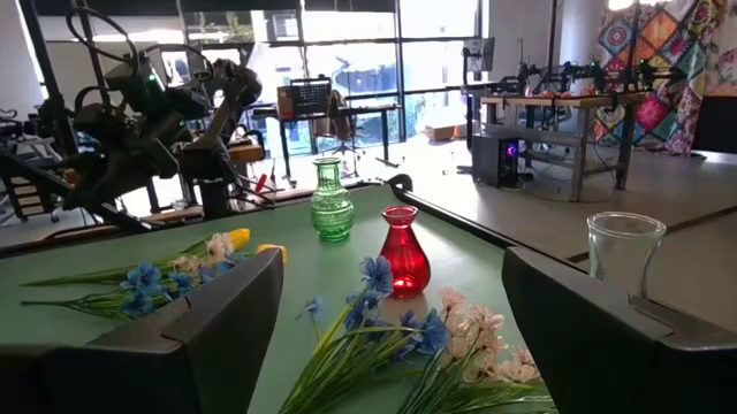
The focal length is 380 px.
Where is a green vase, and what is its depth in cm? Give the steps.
Position in the image: (334, 214)
Endpoints: (332, 158), (332, 240)
Apparent size = 240 − 158 = 82 px
Real size ≈ 13.5 cm
Distance = focal length × real size ÷ apparent size = 380 × 13.5 ÷ 82 = 62.6 cm
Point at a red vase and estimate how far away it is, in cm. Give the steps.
Position in the image: (403, 252)
Endpoints: (393, 207), (413, 296)
Apparent size = √((413 − 393)² + (296 − 207)²) = 91 px
Real size ≈ 10.8 cm
Distance = focal length × real size ÷ apparent size = 380 × 10.8 ÷ 91 = 45.1 cm
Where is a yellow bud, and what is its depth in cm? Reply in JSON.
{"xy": [238, 235], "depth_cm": 60.4}
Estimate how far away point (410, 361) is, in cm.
33.1
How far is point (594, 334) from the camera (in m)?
0.072
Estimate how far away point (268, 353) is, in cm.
36.8
